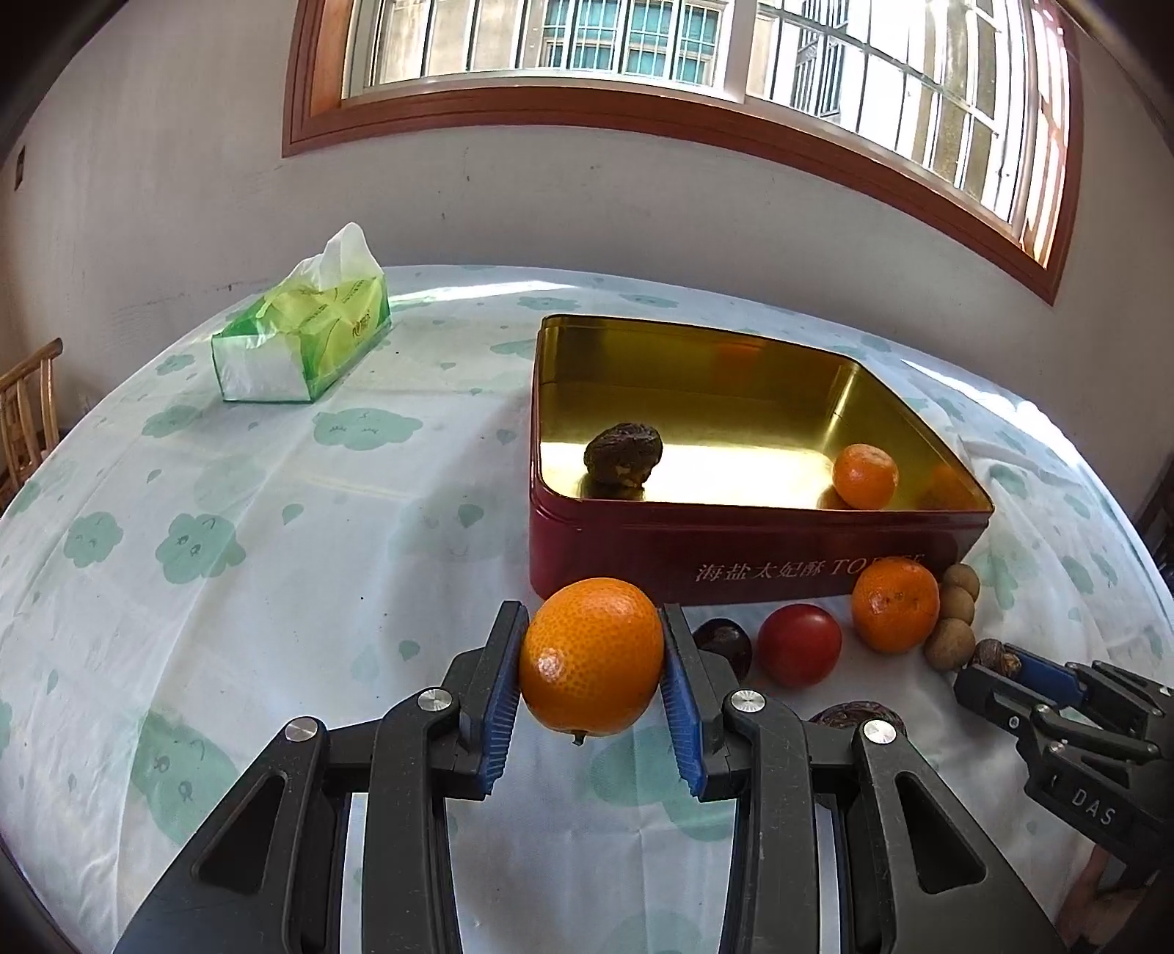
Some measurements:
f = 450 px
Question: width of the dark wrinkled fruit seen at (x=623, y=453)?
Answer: 3.5cm wide.

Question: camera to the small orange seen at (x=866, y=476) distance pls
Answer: I'd estimate 21.3cm.

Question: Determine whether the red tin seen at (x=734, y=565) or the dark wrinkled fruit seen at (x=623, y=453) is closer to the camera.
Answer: The nearer one is the red tin.

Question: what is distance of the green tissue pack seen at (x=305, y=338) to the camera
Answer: Close to 23.1cm.

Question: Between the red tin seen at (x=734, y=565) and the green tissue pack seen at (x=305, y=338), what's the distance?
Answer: Estimated: 27.3cm.

